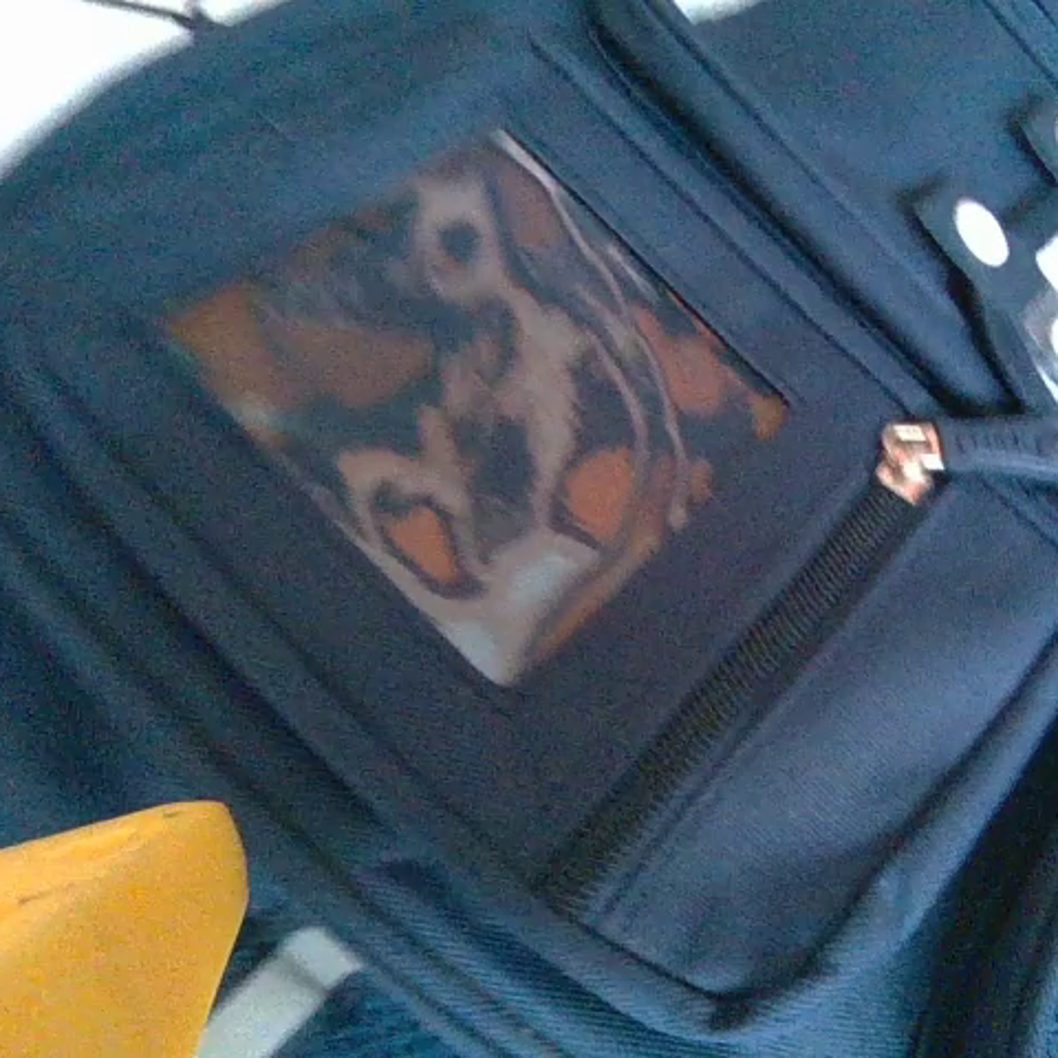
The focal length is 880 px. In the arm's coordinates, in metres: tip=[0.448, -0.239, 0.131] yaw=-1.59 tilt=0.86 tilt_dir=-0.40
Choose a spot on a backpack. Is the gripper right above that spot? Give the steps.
Backpack: at (565, 457)
Where the gripper would land: (565, 844)
Error right in the image ≈ -0.001 m
Error up in the image ≈ 0.062 m
Image right, in the arm's axes = (cos(yaw), sin(yaw)) = (cos(-1.59), sin(-1.59)) = (-0.019, -1.000)
Image up, in the arm's axes = (-sin(yaw), cos(yaw)) = (1.000, -0.019)
Move = error right × image right + error up × image up = -0.001 × (-0.019, -1.000) + 0.062 × (1.000, -0.019) = (0.062, 0.000) m
New position = tip + move = (0.448, -0.239) + (0.062, 0.000) = (0.510, -0.239) m
Length of the move = √(0.062² + 0.000²) = 0.062 m
Lined up (within 0.02 m)? 0.062 ≥ 0.02, so no
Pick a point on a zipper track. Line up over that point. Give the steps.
Zipper track: at (748, 677)
Where the gripper would land: (565, 844)
Error right in the image ≈ 0.028 m
Error up in the image ≈ 0.026 m
Image right, in the arm's axes = (cos(yaw), sin(yaw)) = (cos(-1.59), sin(-1.59)) = (-0.019, -1.000)
Image up, in the arm's axes = (-sin(yaw), cos(yaw)) = (1.000, -0.019)
Move = error right × image right + error up × image up = 0.028 × (-0.019, -1.000) + 0.026 × (1.000, -0.019) = (0.025, -0.028) m
New position = tip + move = (0.448, -0.239) + (0.025, -0.028) = (0.473, -0.267) m
Length of the move = √(0.025² + (-0.028)²) = 0.038 m
Lined up before the move (within 0.02 m)? 0.038 ≥ 0.02, so no
